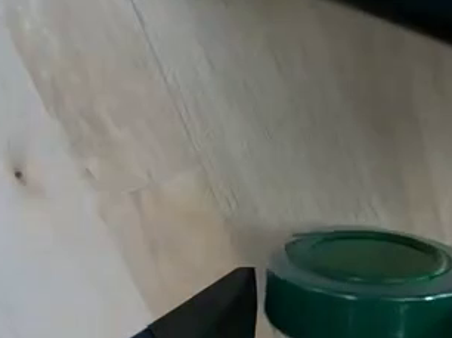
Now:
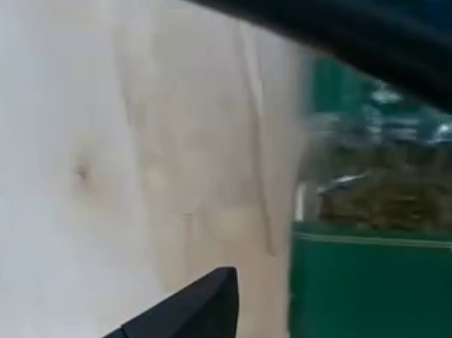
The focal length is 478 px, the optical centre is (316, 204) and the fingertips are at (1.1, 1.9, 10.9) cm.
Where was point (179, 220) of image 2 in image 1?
[128, 198]
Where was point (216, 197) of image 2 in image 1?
[157, 169]
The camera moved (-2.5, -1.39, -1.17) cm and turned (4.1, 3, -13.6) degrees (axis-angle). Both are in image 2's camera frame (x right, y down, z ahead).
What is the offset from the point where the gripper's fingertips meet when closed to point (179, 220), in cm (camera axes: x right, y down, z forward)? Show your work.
Same point in image 1: (128, 198)
Lens distortion: small
Corrected for the turn = (128, 198) rotated by (-4.1, -3, 13.6) degrees = (102, 184)
Shift in x = 102 - 179 = -77 px
Pixels from centre = 102 - 316 = -214 px
Depth = (focal length * move right - pixels from centre * move ahead) / shift = (478 * (-2.5) - (-214) * (-1.17)) / (-77) = (-1195 - 250.38) / (-77) = -1445.38 / (-77) = 18.8 cm
Right of the camera = (x - centre x) * depth / focal length = (179 - 316) * 18.8 / 478 = -5.4 cm
Down from the camera = (y - centre y) * depth / focal length = (220 - 204) * 18.8 / 478 = 0.6 cm
Offset = (right, down, depth) - fingertips = (-5.4, 0.6, 18.8) - (1.1, 1.9, 10.9) = (-6.5, -1.3, 7.9) cm
If I closed now, would that point be between the fingertips? no
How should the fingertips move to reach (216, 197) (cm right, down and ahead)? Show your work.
Same point in image 1: (157, 169)
Lens distortion: small
Corrected for the turn = (157, 169) rotated by (-4.1, -3, 13.6) degrees = (139, 163)
Shift in x = 139 - 216 = -77 px
Pixels from centre = 139 - 316 = -177 px
Depth = (focal length * move right - pixels from centre * move ahead) / shift = (478 * (-2.5) - (-177) * (-1.17)) / (-77) = (-1195 - 207.09) / (-77) = -1402.09 / (-77) = 18.2 cm
Right of the camera = (x - centre x) * depth / focal length = (216 - 316) * 18.2 / 478 = -3.8 cm
Down from the camera = (y - centre y) * depth / focal length = (197 - 204) * 18.2 / 478 = -0.3 cm
Offset = (right, down, depth) - fingertips = (-3.8, -0.3, 18.2) - (1.1, 1.9, 10.9) = (-4.9, -2.2, 7.3) cm
If I closed now, would that point be between the fingertips? no
